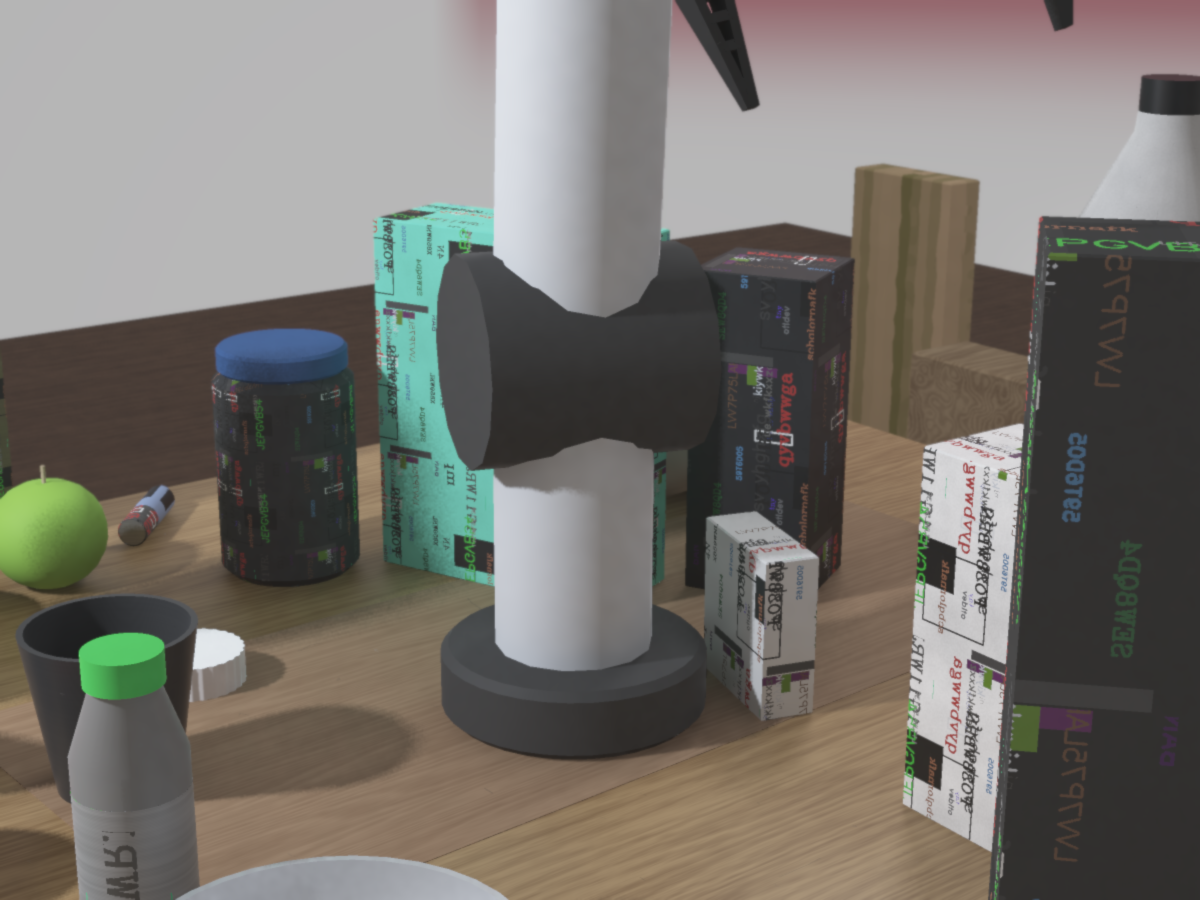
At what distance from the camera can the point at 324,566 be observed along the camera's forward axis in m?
1.107

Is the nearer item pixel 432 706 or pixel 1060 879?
pixel 1060 879

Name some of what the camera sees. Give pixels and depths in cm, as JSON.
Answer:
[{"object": "bottle", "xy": [131, 777], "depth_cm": 67.9}, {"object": "battery", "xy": [146, 516], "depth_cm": 117.8}]

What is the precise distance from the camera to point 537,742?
0.893 metres

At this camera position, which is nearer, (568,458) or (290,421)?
(568,458)

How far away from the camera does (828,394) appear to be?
107.5cm

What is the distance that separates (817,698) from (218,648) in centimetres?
30.8

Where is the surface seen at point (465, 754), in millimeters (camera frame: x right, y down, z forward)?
(-64, 145, 902)

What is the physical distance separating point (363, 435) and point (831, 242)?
2834 millimetres

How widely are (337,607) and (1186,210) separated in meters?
0.508

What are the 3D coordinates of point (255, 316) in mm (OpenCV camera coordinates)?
(-1048, -406, 5774)

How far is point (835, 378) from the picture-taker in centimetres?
108.3

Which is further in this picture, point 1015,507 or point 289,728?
point 289,728

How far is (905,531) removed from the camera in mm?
1205

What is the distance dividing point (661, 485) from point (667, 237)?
14.5cm

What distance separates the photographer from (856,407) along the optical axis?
14.900ft

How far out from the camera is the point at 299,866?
27.47 inches

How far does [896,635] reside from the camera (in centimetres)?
104.3
